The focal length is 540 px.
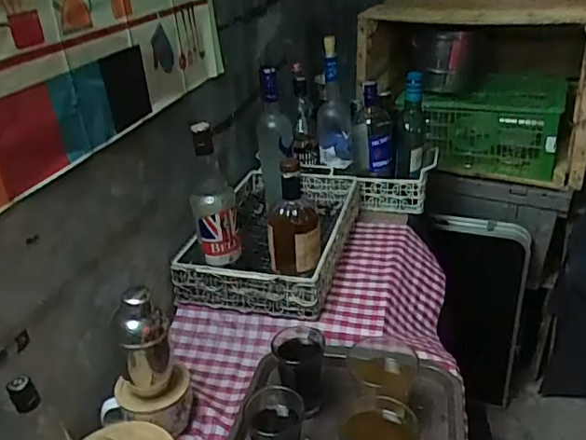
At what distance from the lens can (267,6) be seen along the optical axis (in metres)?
1.37

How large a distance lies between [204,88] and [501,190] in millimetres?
822

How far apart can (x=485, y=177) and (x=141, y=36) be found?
0.98m

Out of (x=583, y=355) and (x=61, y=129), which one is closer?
(x=61, y=129)

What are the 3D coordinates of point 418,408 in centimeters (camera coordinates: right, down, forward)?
(17.3, 26.0, 74.7)

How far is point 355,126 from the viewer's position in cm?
117.6

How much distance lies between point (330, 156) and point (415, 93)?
0.722 ft

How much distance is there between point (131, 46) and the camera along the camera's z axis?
769 millimetres

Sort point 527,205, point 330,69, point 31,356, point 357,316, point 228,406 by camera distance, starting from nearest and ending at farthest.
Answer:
point 31,356
point 228,406
point 357,316
point 330,69
point 527,205

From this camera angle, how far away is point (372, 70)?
1.66 meters

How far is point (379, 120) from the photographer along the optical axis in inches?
45.77

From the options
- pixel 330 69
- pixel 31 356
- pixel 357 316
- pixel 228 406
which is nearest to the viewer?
pixel 31 356

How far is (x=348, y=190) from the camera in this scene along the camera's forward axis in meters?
1.19

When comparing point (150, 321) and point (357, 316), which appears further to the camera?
point (357, 316)

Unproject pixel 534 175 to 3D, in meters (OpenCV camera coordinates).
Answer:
(0.606, -0.111, 1.363)

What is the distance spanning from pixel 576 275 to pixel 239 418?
1.11 meters

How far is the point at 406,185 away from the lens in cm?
115.1

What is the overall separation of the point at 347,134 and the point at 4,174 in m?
0.75

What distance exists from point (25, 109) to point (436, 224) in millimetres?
1051

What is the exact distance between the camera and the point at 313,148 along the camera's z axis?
1.18 metres

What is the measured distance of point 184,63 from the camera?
3.070 feet

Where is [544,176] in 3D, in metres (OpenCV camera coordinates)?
(0.627, -0.108, 1.351)

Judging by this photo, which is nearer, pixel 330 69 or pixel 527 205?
pixel 330 69
